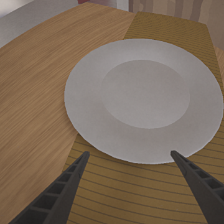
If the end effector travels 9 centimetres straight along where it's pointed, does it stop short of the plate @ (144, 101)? Yes
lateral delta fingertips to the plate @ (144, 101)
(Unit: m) 0.03 metres to the right
